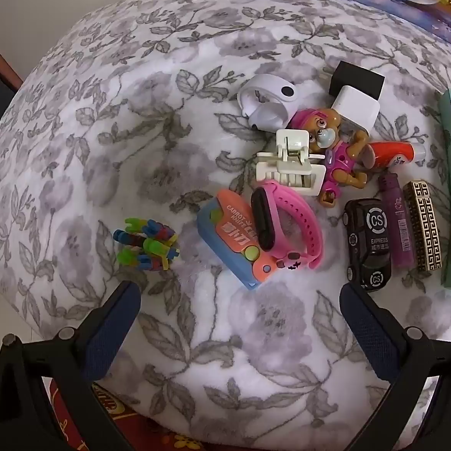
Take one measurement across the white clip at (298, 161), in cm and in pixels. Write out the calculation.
Actual span: about 4.2 cm
Opposite edges: (269, 152), (325, 169)
Span in pixels = sqrt((325 - 269)^2 + (169 - 152)^2) = 59 px
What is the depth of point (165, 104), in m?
0.226
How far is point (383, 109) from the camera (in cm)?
19.9
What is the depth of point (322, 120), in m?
0.168
